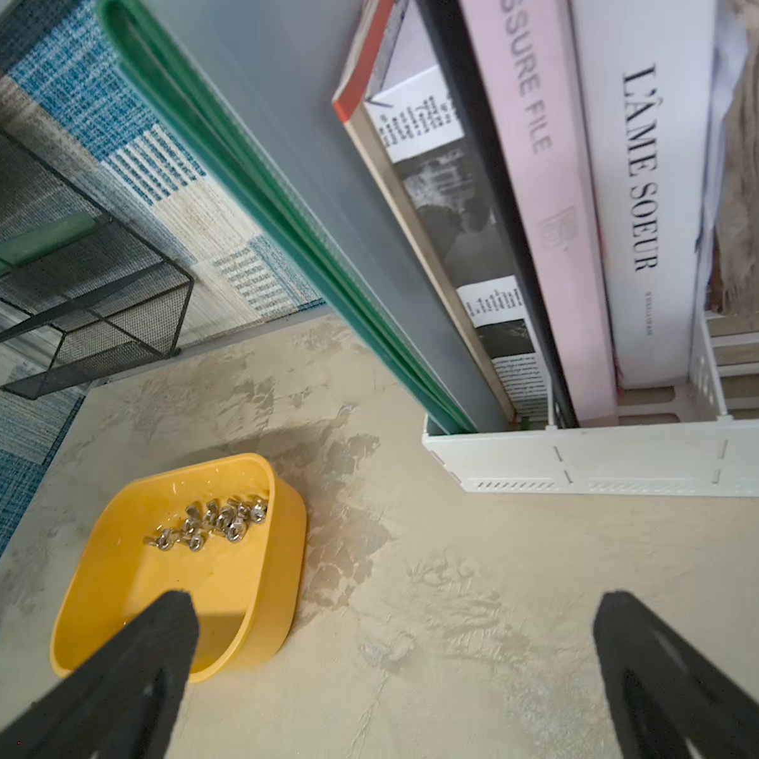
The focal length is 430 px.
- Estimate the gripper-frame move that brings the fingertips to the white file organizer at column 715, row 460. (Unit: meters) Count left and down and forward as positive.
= [-0.174, 0.054, 0.127]
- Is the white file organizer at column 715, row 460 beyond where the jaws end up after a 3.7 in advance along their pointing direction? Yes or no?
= Yes
